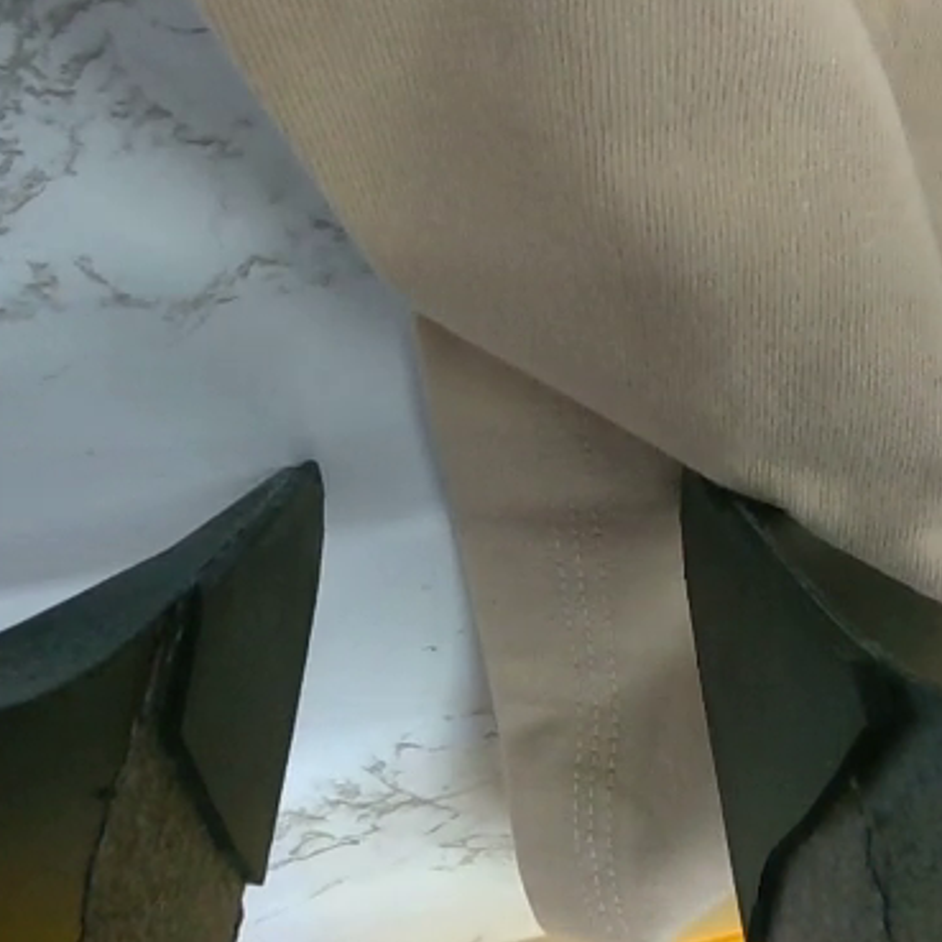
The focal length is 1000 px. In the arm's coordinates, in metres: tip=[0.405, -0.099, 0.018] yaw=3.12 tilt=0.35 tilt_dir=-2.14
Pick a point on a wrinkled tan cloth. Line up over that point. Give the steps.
Wrinkled tan cloth: pixel (807, 118)
Where the gripper would land: (493, 473)
Offset right in the picture ≈ 0.033 m
Offset up in the picture ≈ 0.060 m
Picture right, in the arm's axes = (cos(yaw), sin(yaw)) = (cos(3.12), sin(3.12)) = (-1.000, 0.022)
Picture up, in the arm's axes = (-sin(yaw), cos(yaw)) = (-0.022, -1.000)
Move = offset right × picture right + offset up × picture up = 0.033 × (-1.000, 0.022) + 0.060 × (-0.022, -1.000) = (-0.034, -0.059) m
New position = tip + move = (0.405, -0.099) + (-0.034, -0.059) = (0.371, -0.158) m
Length of the move = √((-0.034)² + (-0.059)²) = 0.068 m
Lined up before the move (within 0.02 m)? 0.068 ≥ 0.02, so no
